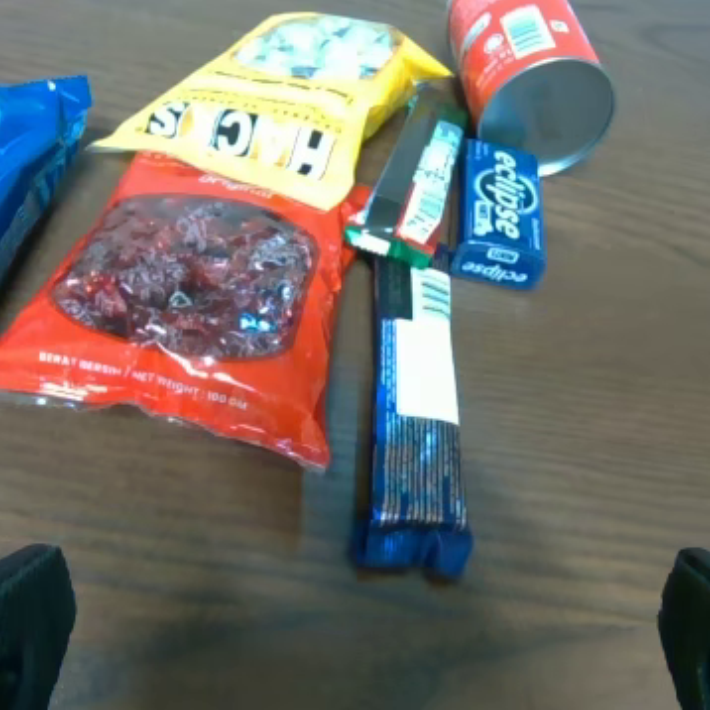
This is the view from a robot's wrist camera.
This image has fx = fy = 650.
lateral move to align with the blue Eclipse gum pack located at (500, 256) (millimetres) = right: 60
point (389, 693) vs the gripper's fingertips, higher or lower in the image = lower
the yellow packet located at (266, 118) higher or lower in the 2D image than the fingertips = higher
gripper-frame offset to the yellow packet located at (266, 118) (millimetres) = left: 40, up: 42, forward: 222
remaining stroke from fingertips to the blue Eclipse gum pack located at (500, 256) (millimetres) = 197
